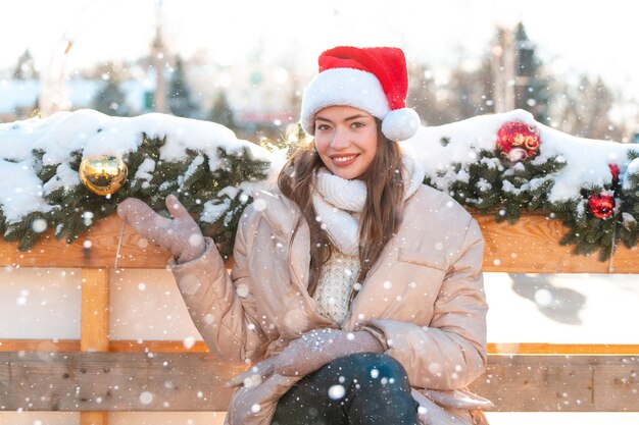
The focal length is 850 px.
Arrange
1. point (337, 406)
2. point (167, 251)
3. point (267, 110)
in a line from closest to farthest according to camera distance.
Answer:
1. point (337, 406)
2. point (167, 251)
3. point (267, 110)

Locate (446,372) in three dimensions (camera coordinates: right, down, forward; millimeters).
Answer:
(409, 516, 2725)

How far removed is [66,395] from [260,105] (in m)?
19.8

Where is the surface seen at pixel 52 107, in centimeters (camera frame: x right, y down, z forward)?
(-211, -83, 670)

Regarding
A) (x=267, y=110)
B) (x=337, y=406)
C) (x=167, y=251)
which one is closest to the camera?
(x=337, y=406)

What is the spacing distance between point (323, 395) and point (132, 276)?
1455 mm

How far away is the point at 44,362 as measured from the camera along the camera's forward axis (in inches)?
136

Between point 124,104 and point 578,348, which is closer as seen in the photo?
point 578,348

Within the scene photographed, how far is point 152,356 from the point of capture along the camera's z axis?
3436 mm

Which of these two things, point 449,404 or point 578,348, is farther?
point 578,348

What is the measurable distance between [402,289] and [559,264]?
91 cm

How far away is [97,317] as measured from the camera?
11.5ft

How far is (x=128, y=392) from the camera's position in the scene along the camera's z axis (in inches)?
136

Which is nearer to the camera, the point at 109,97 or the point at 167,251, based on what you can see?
the point at 167,251

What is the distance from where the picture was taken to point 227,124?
2403 cm

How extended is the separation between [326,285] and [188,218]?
55 cm

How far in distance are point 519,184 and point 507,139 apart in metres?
0.19

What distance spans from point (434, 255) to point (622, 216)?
3.08 ft

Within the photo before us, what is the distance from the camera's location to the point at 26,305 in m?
3.66

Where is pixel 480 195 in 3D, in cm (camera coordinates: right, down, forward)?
(63, -7, 332)

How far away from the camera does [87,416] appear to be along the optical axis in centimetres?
352

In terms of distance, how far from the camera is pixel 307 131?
10.3 feet

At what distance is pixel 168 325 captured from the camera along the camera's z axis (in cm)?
366
